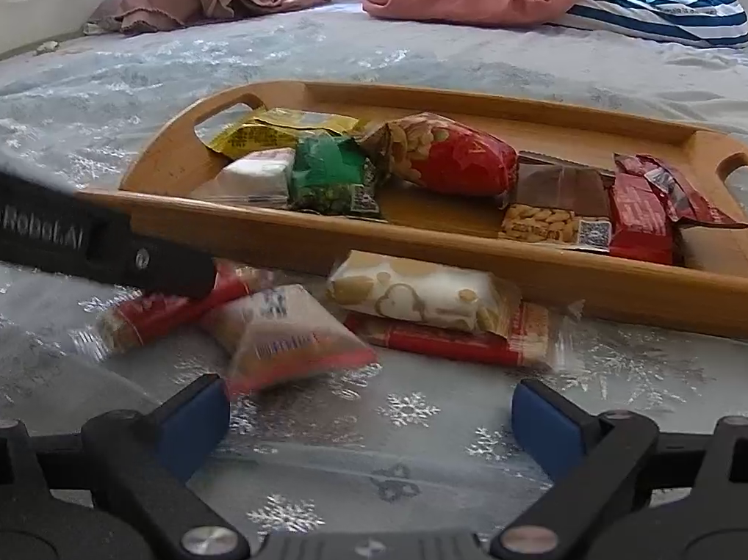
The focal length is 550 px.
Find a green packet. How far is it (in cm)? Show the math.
Position in the image: (335, 180)
Endpoints: (291, 172), (377, 178)
Span in the image = sqrt((377 - 291)**2 + (178 - 172)**2) = 86 px
Actual span ~ 4.0 cm
Distance = focal length * actual span / span in the image = 550 * 4.0 / 86 = 25.6 cm
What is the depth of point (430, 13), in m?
1.07
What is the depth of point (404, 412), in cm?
16.0
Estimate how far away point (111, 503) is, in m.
0.07
